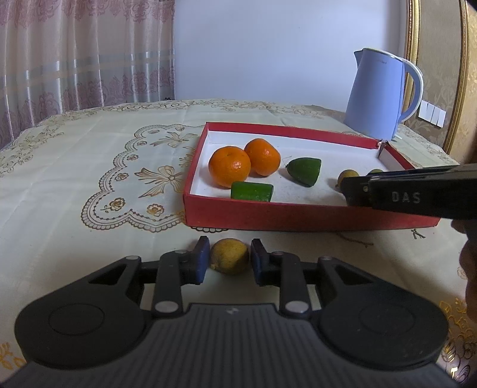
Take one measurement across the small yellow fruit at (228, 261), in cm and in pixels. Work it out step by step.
Actual size ~ 2.5 cm
Endpoints: (228, 275), (230, 238)
Size in pixels = sqrt((230 - 228)**2 + (275 - 238)**2) = 37 px
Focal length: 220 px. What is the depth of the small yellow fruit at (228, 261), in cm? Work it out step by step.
Depth = focal length * actual size / size in pixels = 220 * 2.5 / 37 = 14.9 cm
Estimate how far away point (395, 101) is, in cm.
42.0
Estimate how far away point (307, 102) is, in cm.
107.3
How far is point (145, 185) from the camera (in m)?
0.237
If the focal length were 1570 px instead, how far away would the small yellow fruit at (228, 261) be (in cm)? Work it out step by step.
Depth = focal length * actual size / size in pixels = 1570 * 2.5 / 37 = 106.1 cm
